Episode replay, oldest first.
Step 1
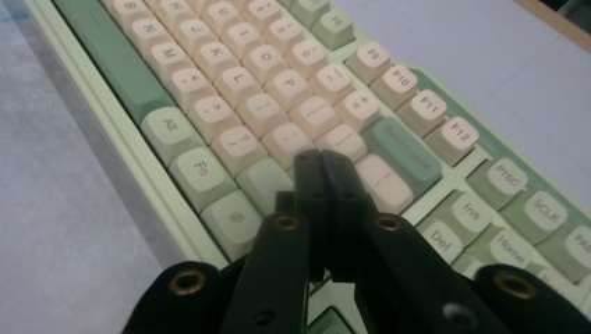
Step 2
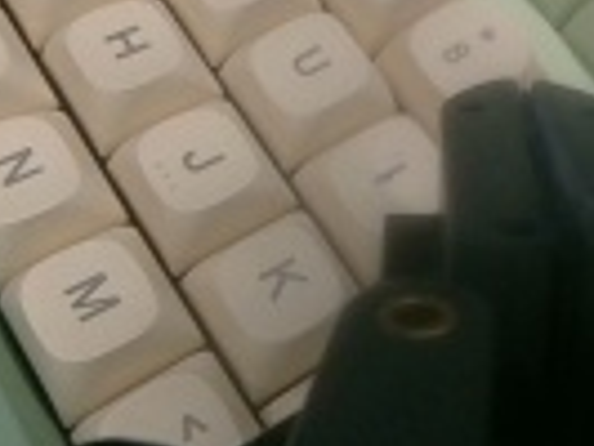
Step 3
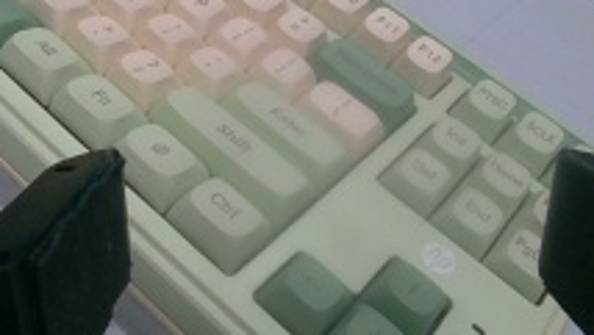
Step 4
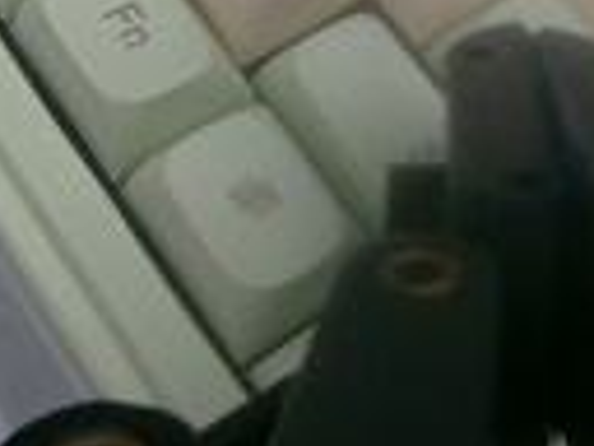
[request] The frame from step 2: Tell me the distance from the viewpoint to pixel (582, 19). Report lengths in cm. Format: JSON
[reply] {"answer_cm": 13.2}
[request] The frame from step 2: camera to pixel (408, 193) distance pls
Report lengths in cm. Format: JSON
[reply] {"answer_cm": 12.1}
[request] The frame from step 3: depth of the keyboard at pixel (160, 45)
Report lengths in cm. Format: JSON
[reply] {"answer_cm": 18.6}
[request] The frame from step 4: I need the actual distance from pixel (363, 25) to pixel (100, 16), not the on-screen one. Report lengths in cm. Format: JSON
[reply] {"answer_cm": 2.8}
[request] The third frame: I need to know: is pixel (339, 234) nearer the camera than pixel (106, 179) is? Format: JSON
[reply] {"answer": false}
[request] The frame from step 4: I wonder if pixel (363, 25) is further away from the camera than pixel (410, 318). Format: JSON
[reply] {"answer": true}
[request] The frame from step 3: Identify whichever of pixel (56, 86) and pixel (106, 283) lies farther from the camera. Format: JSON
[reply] {"answer": "pixel (56, 86)"}
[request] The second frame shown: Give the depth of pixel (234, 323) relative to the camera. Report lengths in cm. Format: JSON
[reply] {"answer_cm": 11.4}
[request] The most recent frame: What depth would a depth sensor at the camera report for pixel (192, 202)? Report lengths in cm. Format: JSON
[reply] {"answer_cm": 10.2}
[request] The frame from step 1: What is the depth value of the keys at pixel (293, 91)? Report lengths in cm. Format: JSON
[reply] {"answer_cm": 13.9}
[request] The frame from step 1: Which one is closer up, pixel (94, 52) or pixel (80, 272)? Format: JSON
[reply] {"answer": "pixel (80, 272)"}
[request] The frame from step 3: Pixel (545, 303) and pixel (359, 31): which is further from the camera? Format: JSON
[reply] {"answer": "pixel (359, 31)"}
